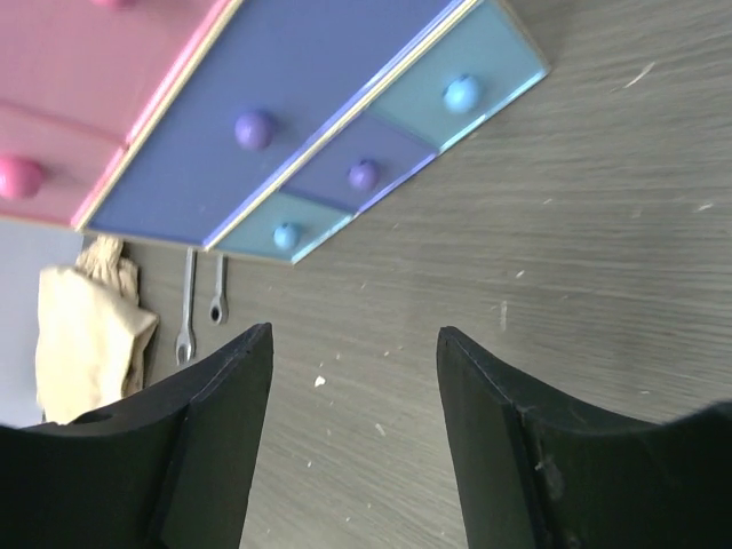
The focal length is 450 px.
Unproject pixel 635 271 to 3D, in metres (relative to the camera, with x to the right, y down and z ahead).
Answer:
(0.130, -0.004, 0.210)

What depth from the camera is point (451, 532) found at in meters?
0.258

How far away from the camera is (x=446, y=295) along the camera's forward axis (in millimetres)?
276

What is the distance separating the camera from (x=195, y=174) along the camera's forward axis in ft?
0.780

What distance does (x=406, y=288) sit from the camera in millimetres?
297

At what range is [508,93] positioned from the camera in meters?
0.252

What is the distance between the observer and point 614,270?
21.6 centimetres

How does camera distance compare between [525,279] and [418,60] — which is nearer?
[418,60]

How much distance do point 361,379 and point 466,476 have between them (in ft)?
0.690

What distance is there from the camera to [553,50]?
0.808 ft

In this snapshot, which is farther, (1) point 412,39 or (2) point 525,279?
(2) point 525,279

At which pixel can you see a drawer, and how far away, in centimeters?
[303, 74], 19.2 centimeters

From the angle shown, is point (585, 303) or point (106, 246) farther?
point (106, 246)

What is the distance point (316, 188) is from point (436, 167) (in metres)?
0.079

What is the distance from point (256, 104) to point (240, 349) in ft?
0.429

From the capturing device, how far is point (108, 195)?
0.232 m

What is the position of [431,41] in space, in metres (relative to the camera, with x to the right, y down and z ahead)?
(0.032, -0.106, 0.199)

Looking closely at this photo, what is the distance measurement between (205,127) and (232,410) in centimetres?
15.2
